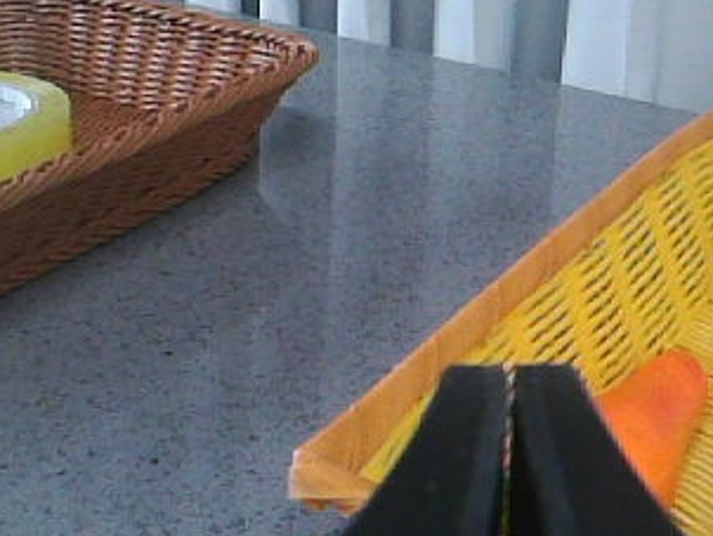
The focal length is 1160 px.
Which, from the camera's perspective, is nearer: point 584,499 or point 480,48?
point 584,499

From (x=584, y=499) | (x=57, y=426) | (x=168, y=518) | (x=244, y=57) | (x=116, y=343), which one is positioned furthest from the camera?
(x=244, y=57)

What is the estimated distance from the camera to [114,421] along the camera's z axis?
45.7 centimetres

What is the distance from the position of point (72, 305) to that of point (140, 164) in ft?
0.24

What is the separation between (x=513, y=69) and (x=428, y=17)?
0.08m

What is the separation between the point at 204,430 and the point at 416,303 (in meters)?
0.12

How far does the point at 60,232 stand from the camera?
53.8cm

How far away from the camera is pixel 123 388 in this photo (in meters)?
0.47

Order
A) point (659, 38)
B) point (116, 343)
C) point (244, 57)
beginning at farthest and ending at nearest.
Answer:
point (659, 38), point (244, 57), point (116, 343)

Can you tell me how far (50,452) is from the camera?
1.449 ft

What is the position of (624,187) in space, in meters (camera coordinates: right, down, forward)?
(0.111, -0.033, 0.475)

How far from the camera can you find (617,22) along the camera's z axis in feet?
2.56

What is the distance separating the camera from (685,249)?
0.51m

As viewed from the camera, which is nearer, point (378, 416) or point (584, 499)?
point (584, 499)

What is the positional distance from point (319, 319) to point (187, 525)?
5.29 inches

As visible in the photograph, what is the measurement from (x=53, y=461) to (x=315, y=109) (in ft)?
1.18

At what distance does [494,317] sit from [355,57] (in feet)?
1.60

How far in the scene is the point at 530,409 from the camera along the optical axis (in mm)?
100

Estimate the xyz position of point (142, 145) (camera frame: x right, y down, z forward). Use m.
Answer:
(-0.094, -0.055, 0.529)

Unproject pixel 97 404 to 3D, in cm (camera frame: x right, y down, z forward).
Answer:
(-9.6, 5.1, 46.5)

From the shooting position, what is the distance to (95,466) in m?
0.43

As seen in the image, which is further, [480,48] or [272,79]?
[480,48]

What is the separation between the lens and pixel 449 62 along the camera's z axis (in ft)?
2.74
